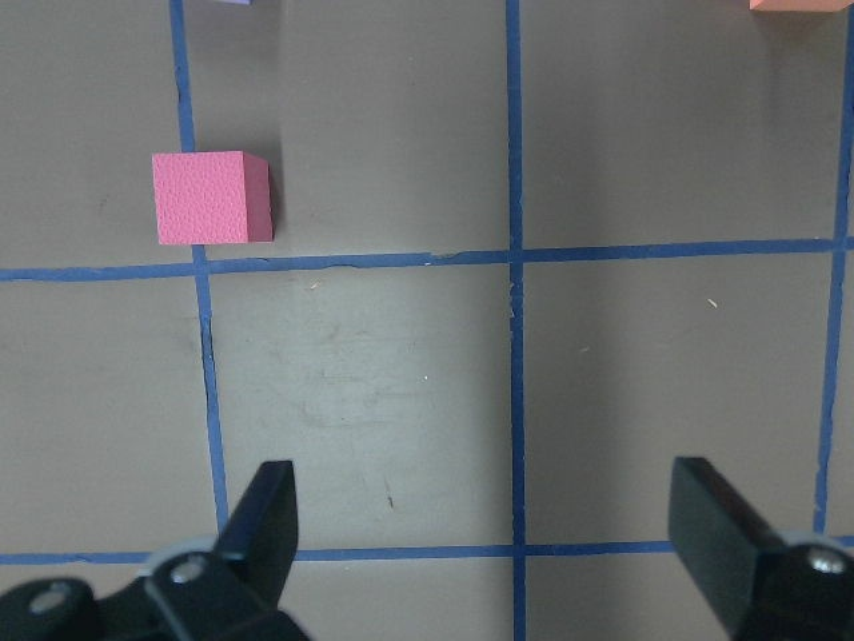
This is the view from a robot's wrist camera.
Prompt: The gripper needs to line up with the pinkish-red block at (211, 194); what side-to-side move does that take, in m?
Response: left by 0.166 m

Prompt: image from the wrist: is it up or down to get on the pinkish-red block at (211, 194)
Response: up

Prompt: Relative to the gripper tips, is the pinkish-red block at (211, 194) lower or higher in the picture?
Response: higher

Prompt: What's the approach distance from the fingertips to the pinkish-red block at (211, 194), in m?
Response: ~0.266 m

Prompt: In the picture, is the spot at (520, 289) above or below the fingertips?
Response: above

